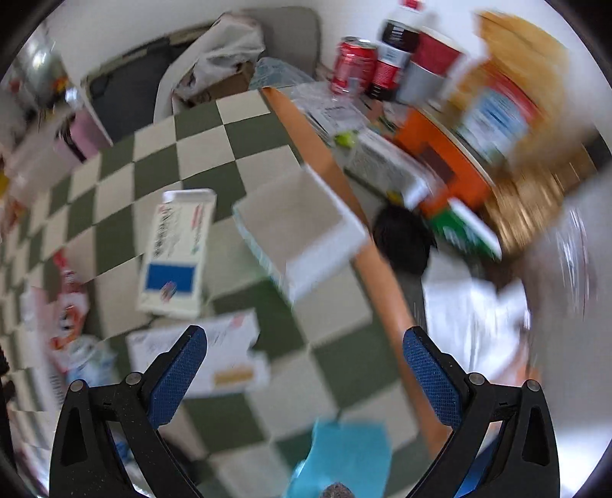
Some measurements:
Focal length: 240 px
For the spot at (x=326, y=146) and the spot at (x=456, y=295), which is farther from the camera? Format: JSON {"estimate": "spot at (x=326, y=146)"}
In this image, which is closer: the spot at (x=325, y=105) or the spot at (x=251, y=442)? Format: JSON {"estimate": "spot at (x=251, y=442)"}
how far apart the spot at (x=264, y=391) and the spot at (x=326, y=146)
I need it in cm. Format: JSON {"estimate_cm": 32.1}
